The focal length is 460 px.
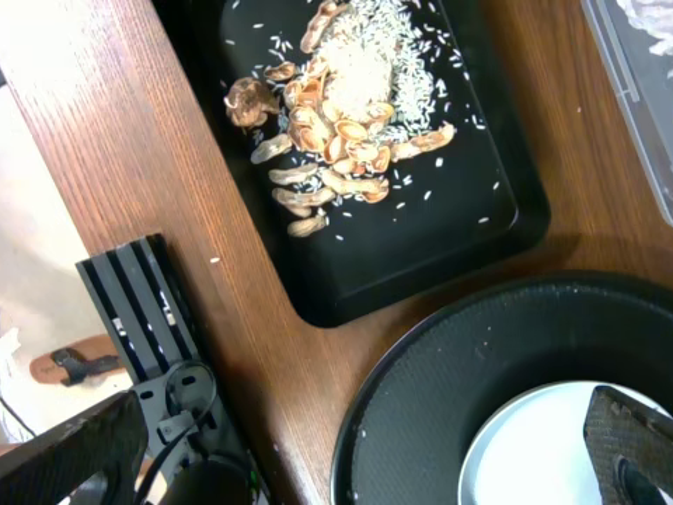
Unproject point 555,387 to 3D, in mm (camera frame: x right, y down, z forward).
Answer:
(170, 105, 339)

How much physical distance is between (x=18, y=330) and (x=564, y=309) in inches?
52.11

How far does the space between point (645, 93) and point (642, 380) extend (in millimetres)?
221

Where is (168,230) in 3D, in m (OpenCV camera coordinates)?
(-0.128, -0.017, 0.360)

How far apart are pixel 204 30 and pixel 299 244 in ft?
0.550

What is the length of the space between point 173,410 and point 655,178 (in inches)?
15.76

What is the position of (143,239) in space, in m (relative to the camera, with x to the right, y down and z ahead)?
(-0.141, -0.010, 0.344)

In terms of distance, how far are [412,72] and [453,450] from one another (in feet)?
0.978

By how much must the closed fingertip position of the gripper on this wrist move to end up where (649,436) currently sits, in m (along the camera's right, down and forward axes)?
(0.045, -0.004, -0.024)

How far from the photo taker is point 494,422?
0.346 m

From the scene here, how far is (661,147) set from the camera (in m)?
0.311

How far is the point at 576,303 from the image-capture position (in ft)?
1.107

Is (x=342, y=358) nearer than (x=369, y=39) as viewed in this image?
No

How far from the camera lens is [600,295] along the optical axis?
1.098 feet

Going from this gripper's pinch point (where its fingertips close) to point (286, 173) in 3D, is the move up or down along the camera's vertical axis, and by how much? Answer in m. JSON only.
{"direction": "up", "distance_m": 0.093}

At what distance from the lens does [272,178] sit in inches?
13.57

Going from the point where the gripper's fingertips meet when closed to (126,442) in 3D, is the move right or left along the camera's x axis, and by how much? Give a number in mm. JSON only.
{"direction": "left", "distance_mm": 47}

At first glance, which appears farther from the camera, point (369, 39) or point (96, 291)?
point (96, 291)

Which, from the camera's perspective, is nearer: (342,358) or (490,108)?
(490,108)

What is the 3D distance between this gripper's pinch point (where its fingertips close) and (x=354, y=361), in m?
0.275

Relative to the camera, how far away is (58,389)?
48.35 inches

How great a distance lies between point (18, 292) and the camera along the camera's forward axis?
1196mm

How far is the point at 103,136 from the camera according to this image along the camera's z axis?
35.3 centimetres

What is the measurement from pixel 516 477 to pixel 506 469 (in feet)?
0.037

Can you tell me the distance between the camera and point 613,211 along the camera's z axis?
32.8cm
